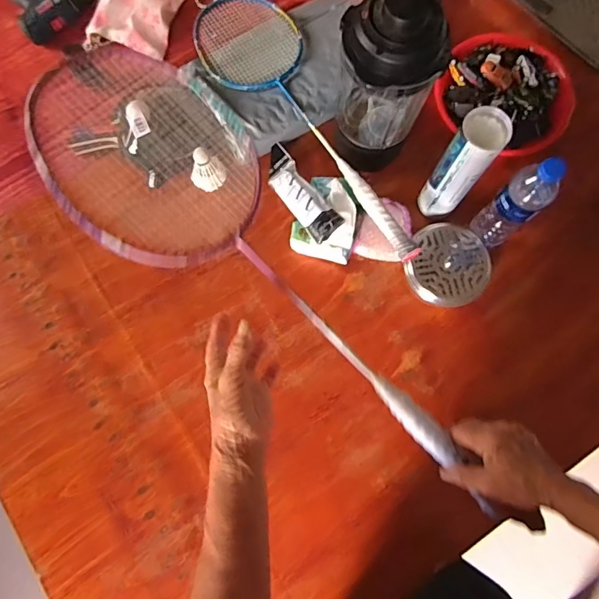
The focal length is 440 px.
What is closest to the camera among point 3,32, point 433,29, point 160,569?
point 433,29

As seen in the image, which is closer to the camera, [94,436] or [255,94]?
[94,436]

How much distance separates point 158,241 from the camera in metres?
0.751

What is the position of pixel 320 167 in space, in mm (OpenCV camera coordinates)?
(38, -244, 808)

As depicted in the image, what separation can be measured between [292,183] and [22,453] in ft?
2.063

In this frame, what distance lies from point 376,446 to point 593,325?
0.440 metres

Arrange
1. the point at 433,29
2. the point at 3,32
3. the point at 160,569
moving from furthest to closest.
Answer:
1. the point at 3,32
2. the point at 160,569
3. the point at 433,29

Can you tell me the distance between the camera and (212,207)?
2.554ft

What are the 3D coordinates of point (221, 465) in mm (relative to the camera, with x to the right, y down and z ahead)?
(-68, 144, 382)

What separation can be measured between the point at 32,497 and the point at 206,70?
79.6cm

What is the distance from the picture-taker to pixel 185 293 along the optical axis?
2.515ft

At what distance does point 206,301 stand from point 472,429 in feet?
1.561

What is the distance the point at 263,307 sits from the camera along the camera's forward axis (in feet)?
2.517

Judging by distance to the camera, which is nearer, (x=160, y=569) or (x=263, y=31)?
(x=160, y=569)

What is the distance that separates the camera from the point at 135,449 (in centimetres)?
71.8

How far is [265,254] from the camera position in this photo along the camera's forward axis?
783mm

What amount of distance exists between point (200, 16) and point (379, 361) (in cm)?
75.2

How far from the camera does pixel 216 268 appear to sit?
770 mm

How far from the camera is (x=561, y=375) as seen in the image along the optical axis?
752 millimetres

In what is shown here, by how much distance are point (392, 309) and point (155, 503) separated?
0.499 metres

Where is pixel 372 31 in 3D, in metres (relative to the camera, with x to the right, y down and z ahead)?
(0.094, -0.344, 0.562)

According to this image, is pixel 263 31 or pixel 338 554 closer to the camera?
pixel 338 554

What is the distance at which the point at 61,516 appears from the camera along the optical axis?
688 mm
